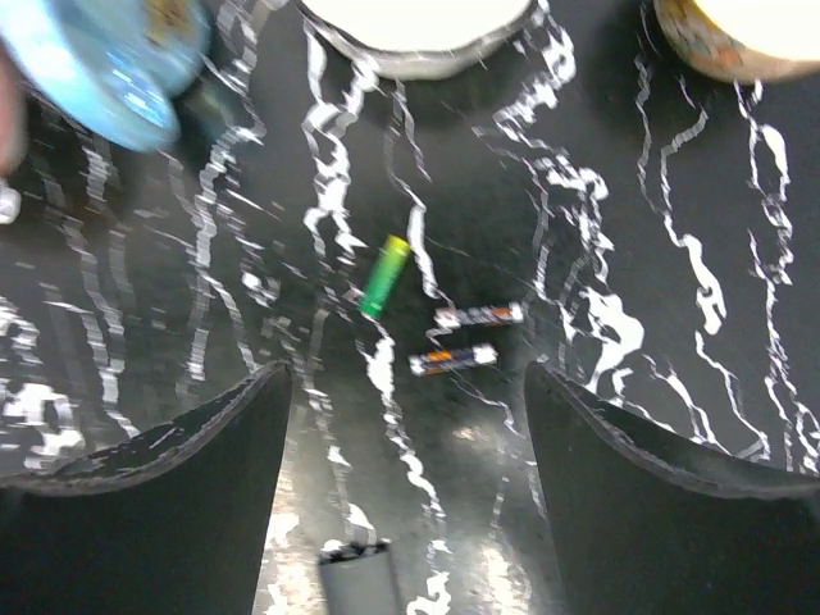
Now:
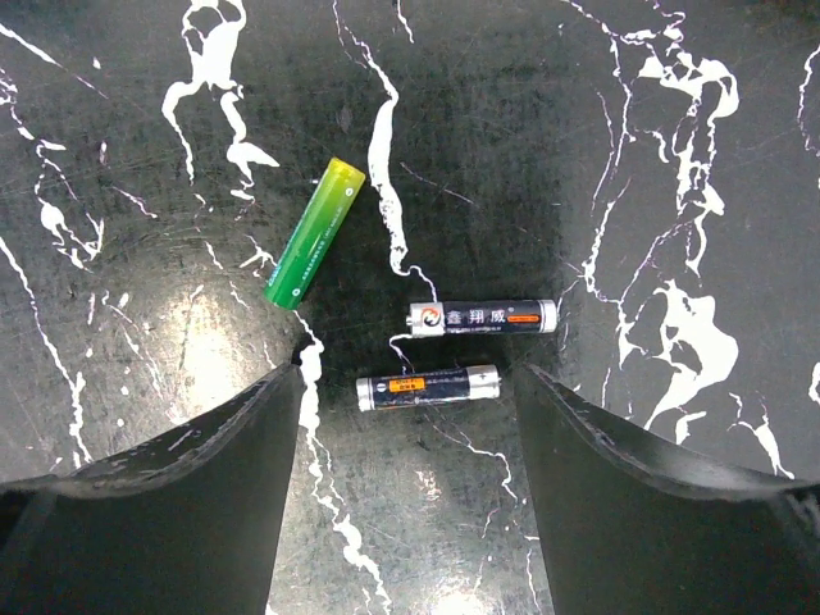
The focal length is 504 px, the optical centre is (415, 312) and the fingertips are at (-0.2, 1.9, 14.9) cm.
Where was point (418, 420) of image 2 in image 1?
[450, 383]
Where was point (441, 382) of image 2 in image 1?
[459, 353]
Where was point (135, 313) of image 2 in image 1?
[291, 327]
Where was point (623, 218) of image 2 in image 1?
[554, 255]
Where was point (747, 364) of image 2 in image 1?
[651, 336]
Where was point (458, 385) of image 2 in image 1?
[469, 354]
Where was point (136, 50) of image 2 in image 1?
[292, 195]
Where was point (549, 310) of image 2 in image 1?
[515, 306]
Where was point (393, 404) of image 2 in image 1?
[433, 369]
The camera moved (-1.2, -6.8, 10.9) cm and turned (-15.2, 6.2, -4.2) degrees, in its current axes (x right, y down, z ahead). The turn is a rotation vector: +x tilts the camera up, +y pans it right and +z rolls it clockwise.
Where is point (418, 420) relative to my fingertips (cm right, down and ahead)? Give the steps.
Match in image 1: (450, 383)
Lens distortion: small
With the camera's turn undone = (450, 383) rotated by (15.2, -6.2, 4.2) degrees = (395, 249)
Disparity in y = 249 - 420 = -171 px
Pixels from centre = 249 - 312 = -63 px
Depth = (focal length * move down - pixels from centre * move ahead) / disparity = (504 * (-6.8) - (-63) * 10.9) / (-171) = (-3427.2 - (-686.7)) / (-171) = -2740.5 / (-171) = 16.0 cm
Right of the camera = (x - centre x) * depth / focal length = (418 - 415) * 16.0 / 504 = 0.1 cm
Down from the camera = (y - centre y) * depth / focal length = (420 - 312) * 16.0 / 504 = 3.4 cm
From the fingertips = (right, down, depth) - fingertips = (0.1, 3.4, 16.0) - (-0.2, 1.9, 14.9) = (0.3, 1.5, 1.1) cm
If I closed now, would that point be between the fingertips? maybe
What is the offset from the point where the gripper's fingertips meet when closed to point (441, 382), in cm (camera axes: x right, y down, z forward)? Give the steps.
Match in image 1: (459, 353)
Lens distortion: small
With the camera's turn undone = (459, 353) rotated by (15.2, -6.2, 4.2) degrees = (406, 219)
Disparity in y = 219 - 382 = -163 px
Pixels from centre = 219 - 312 = -93 px
Depth = (focal length * move down - pixels from centre * move ahead) / disparity = (504 * (-6.8) - (-93) * 10.9) / (-163) = (-3427.2 - (-1013.7)) / (-163) = -2413.5 / (-163) = 14.8 cm
Right of the camera = (x - centre x) * depth / focal length = (441 - 415) * 14.8 / 504 = 0.8 cm
Down from the camera = (y - centre y) * depth / focal length = (382 - 312) * 14.8 / 504 = 2.1 cm
From the fingertips = (right, down, depth) - fingertips = (0.8, 2.1, 14.8) - (-0.2, 1.9, 14.9) = (1.0, 0.2, -0.1) cm
If I closed now, would that point be between the fingertips? yes
